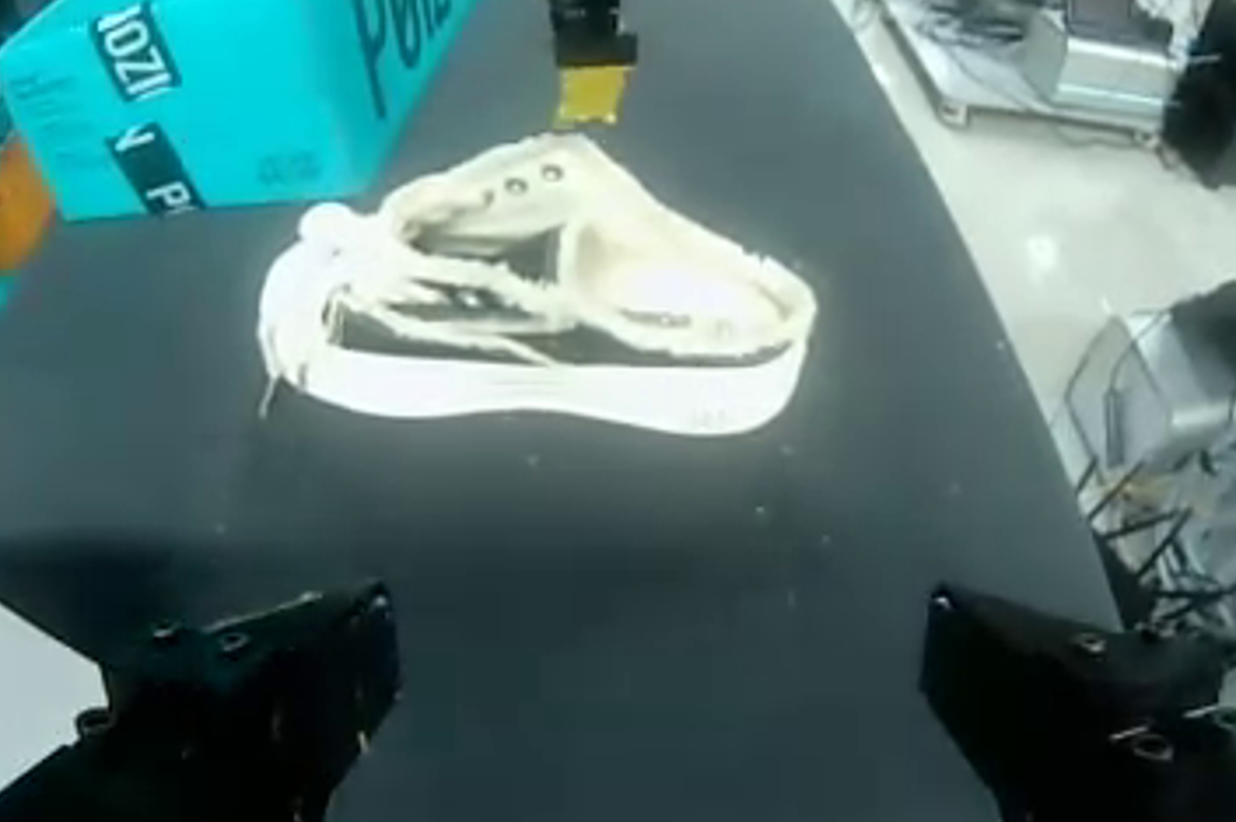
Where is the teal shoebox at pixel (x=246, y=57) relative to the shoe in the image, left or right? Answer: Left.
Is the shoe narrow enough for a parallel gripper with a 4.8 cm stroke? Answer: No.
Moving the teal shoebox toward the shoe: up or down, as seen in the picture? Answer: Down.
